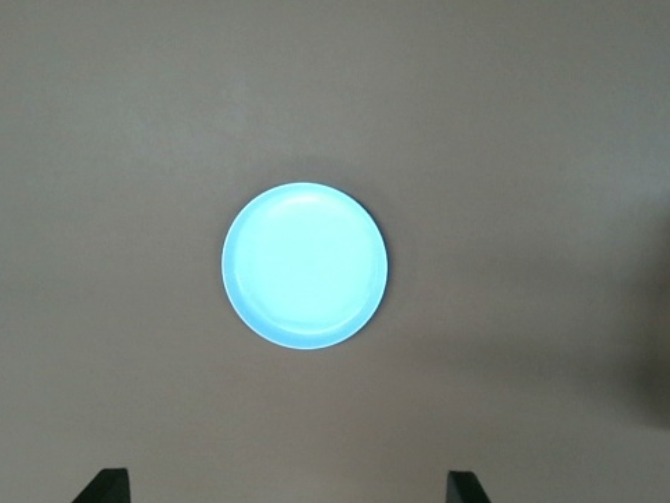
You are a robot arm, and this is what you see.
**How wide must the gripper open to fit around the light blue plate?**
18.5 centimeters

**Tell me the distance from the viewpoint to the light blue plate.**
60.7 centimeters

